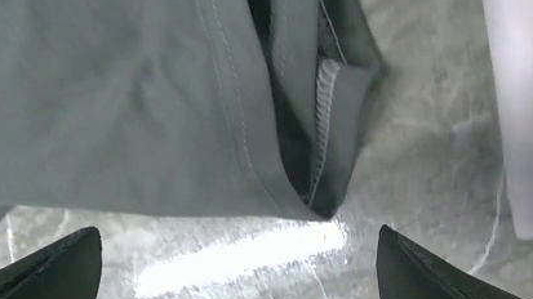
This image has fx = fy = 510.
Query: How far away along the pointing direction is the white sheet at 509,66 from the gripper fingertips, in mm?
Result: Still 40 millimeters.
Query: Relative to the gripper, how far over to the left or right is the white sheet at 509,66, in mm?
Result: Close to 80 millimeters to the right.
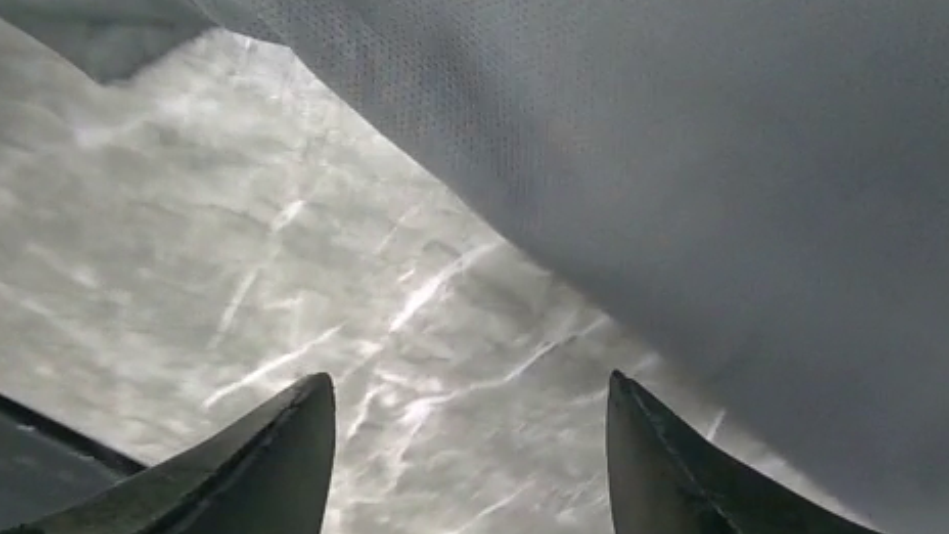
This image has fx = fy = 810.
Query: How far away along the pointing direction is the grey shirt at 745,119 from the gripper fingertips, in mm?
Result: Still 48 millimeters.
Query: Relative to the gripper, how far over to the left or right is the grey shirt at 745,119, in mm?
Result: Close to 55 millimeters to the right.
